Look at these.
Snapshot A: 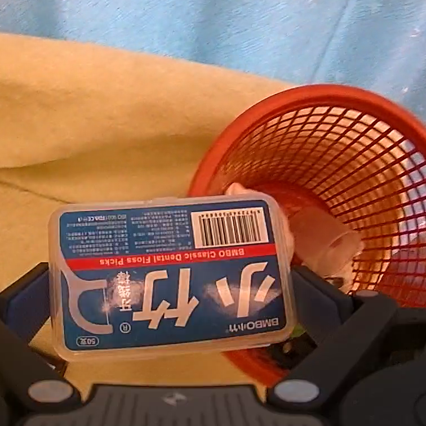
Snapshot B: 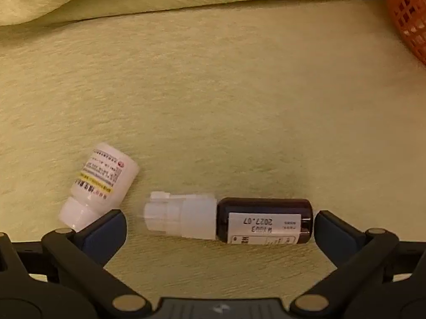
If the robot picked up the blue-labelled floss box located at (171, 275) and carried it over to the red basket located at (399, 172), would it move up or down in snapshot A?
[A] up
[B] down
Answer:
[A]
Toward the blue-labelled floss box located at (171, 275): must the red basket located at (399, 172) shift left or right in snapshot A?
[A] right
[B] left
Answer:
[B]
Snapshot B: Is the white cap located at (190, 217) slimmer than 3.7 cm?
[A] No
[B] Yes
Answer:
[B]
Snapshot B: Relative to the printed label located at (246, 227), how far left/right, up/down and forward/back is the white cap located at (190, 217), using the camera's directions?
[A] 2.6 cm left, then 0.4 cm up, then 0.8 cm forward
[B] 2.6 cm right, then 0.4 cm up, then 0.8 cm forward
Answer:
[A]
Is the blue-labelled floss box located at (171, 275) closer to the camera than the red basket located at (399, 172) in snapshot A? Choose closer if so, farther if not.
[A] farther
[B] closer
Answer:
[B]
